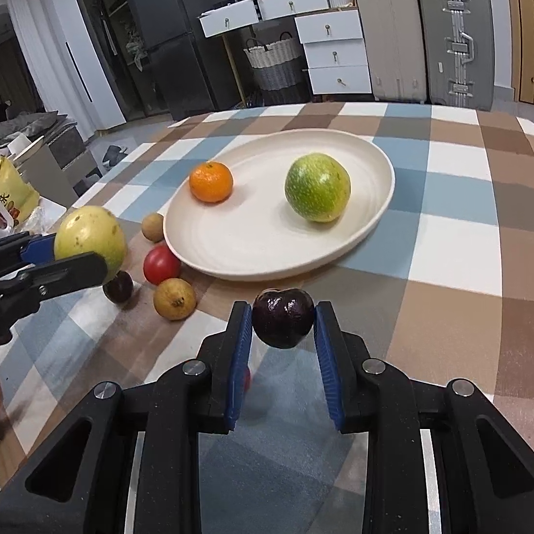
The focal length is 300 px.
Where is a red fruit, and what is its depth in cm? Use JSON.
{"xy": [162, 265], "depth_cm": 22.6}
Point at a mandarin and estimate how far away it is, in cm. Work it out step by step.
Position in the image: (212, 182)
Edge pixels: (190, 190), (232, 176)
Size in pixels = sqrt((232 - 190)^2 + (190 - 176)^2) = 44 px
True size ≈ 4.6 cm
Distance = focal length * true size / size in pixels = 300 * 4.6 / 44 = 31.4 cm
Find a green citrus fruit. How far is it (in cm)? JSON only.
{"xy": [317, 187], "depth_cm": 20.9}
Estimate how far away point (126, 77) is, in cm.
239.8
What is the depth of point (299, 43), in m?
1.665
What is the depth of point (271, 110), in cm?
49.0
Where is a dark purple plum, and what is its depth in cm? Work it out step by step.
Position in the image: (283, 318)
Edge pixels: (283, 289), (283, 349)
Size in pixels = 349 - 289 = 60 px
True size ≈ 2.6 cm
Distance = focal length * true size / size in pixels = 300 * 2.6 / 60 = 13.0 cm
